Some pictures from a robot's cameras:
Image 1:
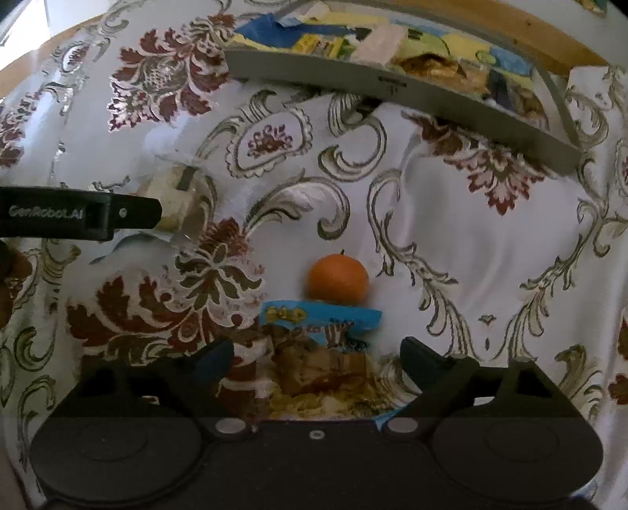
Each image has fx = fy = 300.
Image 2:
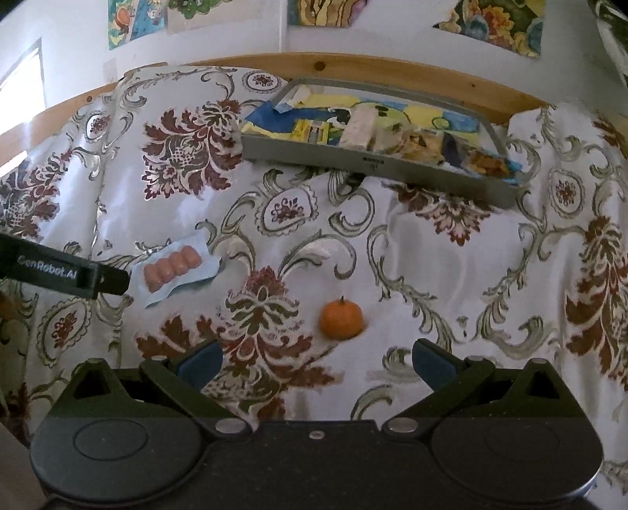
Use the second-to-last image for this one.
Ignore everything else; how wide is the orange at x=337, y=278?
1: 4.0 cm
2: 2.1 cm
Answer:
1
